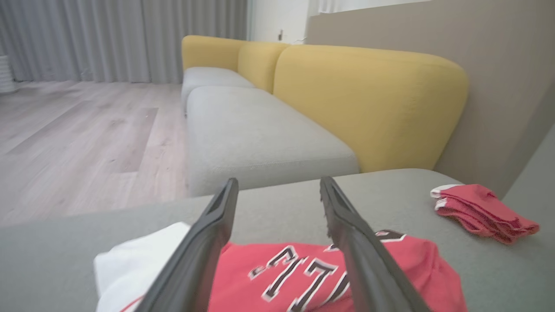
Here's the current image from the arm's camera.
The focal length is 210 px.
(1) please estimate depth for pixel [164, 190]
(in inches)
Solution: about 39.0 inches
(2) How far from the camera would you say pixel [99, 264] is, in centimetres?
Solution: about 24.0 centimetres
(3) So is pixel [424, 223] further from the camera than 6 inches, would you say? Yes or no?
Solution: yes
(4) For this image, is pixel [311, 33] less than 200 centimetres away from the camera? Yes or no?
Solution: yes
